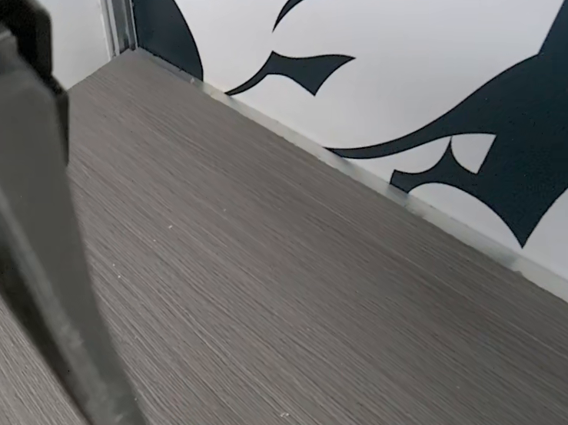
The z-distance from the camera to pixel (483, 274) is 498 mm.
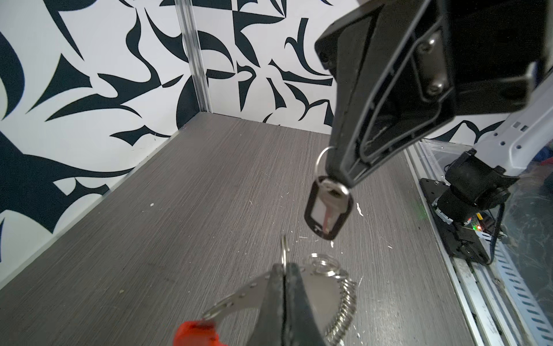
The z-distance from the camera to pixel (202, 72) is 690 mm.
